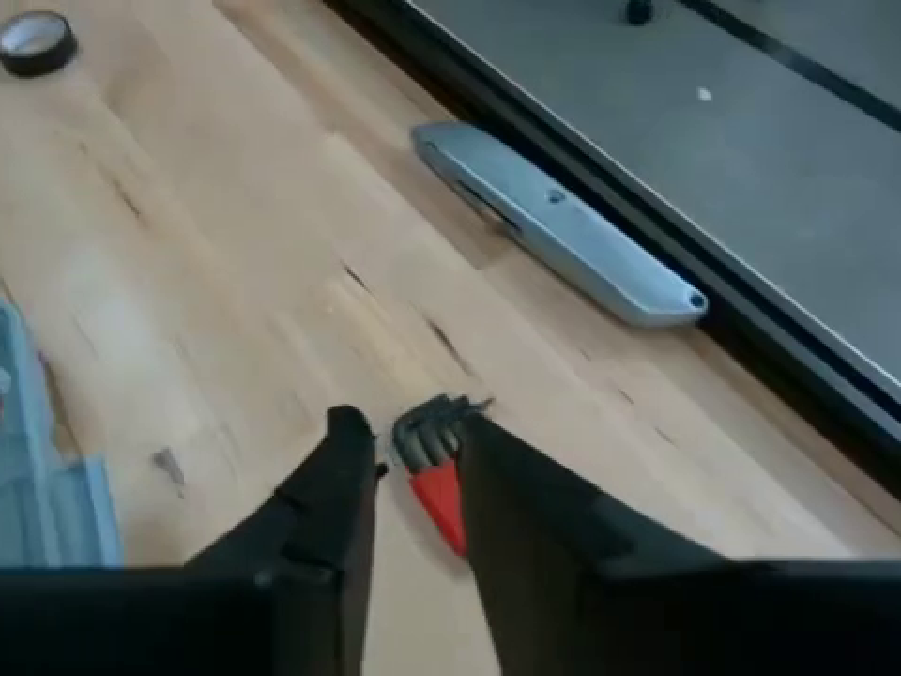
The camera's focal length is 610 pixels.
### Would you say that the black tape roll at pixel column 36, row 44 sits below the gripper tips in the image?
no

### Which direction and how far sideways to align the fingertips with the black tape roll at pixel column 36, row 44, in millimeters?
194 left

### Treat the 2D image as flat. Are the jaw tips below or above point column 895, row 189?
below

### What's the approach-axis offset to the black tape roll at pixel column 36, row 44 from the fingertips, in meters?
0.277

